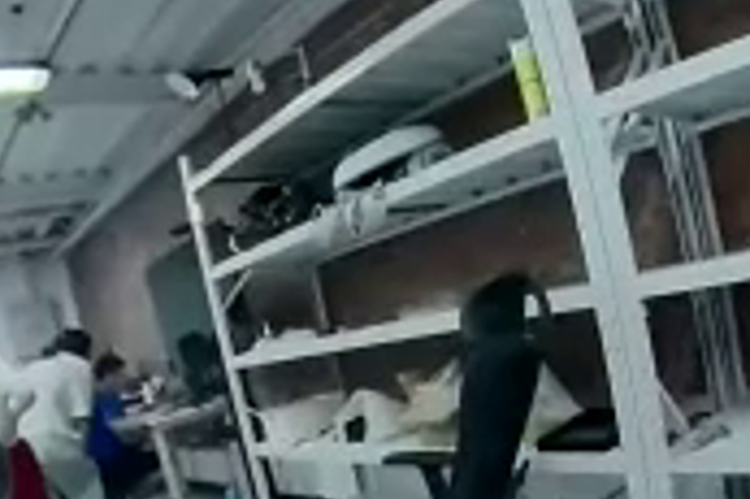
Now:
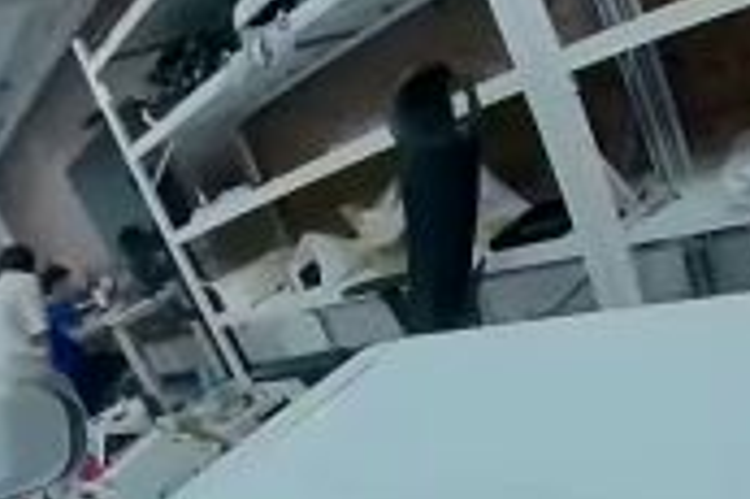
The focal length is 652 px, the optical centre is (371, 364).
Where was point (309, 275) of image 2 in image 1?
[355, 428]
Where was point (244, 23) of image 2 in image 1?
[342, 184]
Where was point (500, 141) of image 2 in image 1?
[564, 342]
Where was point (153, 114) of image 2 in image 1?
[239, 243]
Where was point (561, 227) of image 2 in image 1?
[608, 441]
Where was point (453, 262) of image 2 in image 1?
[497, 462]
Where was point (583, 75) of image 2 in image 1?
[653, 303]
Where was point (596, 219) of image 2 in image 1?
[644, 443]
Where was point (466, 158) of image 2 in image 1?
[527, 363]
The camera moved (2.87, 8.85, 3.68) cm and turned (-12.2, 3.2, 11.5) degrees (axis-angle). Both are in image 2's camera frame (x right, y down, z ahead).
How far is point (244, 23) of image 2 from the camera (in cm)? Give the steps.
In image 1: (342, 184)
Lens distortion: too large to triangulate
Depth by eye ≈ 190.7 cm
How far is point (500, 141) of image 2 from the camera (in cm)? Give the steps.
In image 1: (564, 342)
Lens distortion: too large to triangulate
Depth by eye ≈ 224.0 cm
